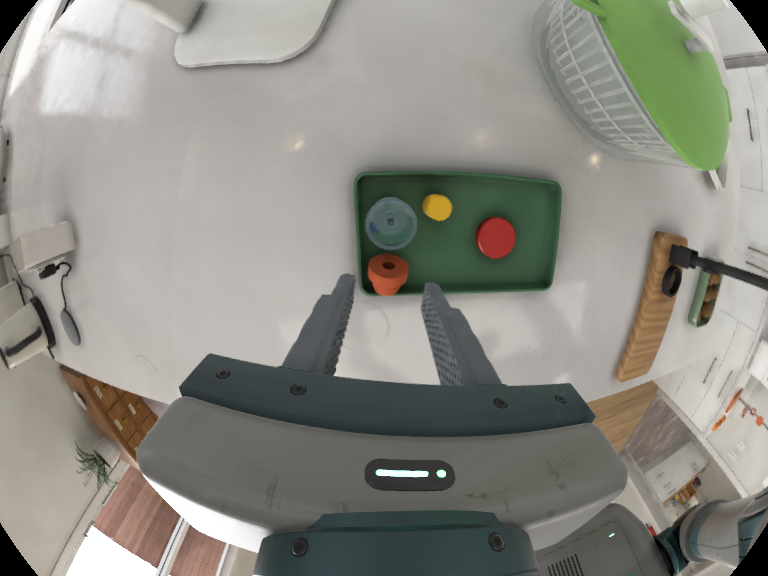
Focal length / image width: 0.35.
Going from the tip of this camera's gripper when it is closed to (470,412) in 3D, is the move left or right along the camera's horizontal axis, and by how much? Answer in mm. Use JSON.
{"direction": "right", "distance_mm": 20}

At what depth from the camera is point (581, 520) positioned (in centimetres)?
4.1

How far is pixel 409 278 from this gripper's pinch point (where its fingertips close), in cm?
9.3

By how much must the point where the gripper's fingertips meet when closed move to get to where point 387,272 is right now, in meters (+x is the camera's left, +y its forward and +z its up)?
(0.000, 0.053, 0.019)

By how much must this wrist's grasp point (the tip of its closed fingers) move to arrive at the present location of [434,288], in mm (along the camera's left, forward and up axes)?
(-32, -17, 3)

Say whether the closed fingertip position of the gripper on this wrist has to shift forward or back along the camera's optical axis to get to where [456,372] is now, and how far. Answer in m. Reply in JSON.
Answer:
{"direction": "back", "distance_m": 0.101}

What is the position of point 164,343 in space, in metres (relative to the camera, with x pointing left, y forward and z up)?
(0.368, 0.345, -0.093)

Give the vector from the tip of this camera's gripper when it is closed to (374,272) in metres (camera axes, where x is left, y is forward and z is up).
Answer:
(0.013, 0.051, 0.019)

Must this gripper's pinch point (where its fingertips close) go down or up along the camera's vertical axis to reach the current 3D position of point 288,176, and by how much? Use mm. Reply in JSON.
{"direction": "up", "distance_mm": 124}

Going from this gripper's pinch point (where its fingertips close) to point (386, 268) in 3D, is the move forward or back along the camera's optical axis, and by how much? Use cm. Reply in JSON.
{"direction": "forward", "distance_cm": 7.0}

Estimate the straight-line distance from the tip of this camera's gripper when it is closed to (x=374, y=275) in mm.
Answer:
55

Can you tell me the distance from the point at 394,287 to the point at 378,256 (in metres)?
0.039

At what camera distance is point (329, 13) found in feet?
0.620

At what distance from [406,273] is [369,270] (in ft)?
0.119

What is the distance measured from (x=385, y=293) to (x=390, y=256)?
0.128 feet

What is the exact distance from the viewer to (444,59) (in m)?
0.214

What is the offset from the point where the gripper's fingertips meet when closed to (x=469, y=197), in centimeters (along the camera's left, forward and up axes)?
(-8.6, 5.7, 9.9)

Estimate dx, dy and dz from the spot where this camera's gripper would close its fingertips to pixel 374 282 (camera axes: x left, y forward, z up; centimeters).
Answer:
(1.3, 5.6, 0.9)

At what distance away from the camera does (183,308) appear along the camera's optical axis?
320 millimetres

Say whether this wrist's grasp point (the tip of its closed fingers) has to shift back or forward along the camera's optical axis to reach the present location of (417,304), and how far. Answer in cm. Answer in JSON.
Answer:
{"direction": "forward", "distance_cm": 10.5}
